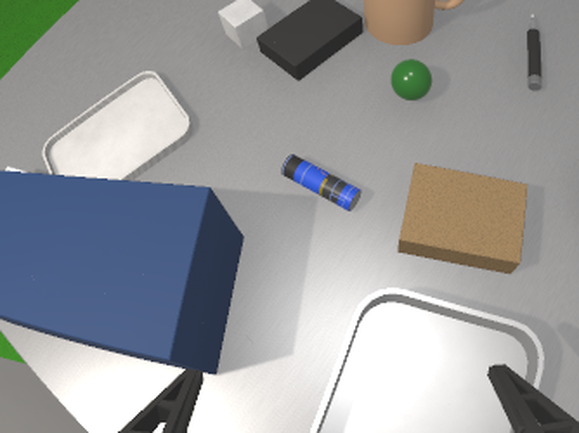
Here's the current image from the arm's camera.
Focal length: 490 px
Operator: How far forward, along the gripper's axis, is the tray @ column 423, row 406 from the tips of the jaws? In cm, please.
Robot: Approximately 15.4 cm.
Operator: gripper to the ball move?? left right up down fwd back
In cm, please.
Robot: 7.6 cm to the right, 7.5 cm up, 31.6 cm forward.
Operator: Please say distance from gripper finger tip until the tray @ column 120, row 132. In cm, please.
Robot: Approximately 41.9 cm.
